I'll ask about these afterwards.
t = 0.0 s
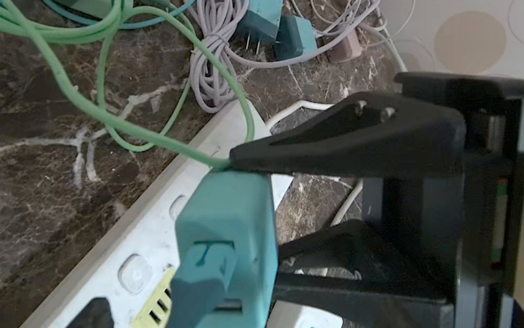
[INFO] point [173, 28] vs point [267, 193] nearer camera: point [267, 193]
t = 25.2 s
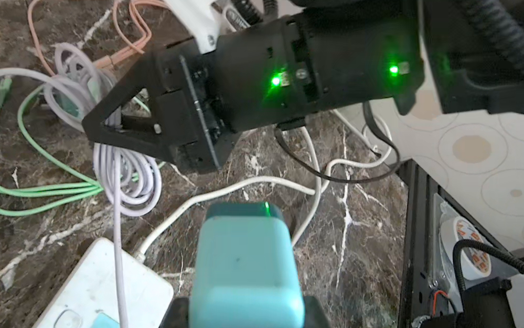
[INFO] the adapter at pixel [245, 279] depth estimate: 84 millimeters
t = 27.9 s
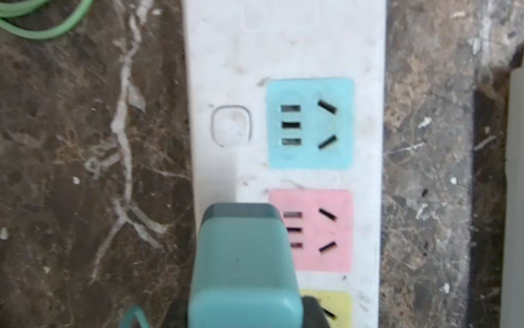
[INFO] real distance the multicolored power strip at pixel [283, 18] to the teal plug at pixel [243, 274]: 88 millimeters
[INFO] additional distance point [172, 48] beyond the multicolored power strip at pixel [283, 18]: 36 millimeters
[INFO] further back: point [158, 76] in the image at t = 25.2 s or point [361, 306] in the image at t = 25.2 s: point [361, 306] in the image at t = 25.2 s
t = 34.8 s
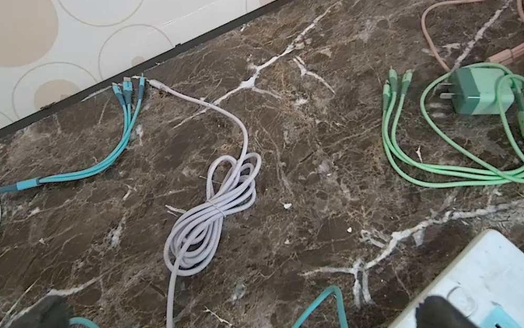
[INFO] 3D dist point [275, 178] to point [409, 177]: 123 millimeters
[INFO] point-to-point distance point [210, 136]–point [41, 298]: 202 millimeters
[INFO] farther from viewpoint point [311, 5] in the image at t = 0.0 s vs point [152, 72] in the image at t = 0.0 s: point [311, 5] in the image at t = 0.0 s
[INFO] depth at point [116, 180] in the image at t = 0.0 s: 220 millimeters
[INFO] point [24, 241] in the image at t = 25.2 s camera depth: 285 millimeters
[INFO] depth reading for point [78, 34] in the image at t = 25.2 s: 388 millimeters
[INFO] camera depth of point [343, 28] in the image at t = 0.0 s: 435 millimeters
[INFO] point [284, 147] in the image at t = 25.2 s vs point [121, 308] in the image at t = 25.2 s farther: point [284, 147] in the image at t = 25.2 s
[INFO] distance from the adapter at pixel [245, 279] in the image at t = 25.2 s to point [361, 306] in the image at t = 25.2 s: 424 millimeters
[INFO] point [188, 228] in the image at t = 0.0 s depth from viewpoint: 106 millimeters
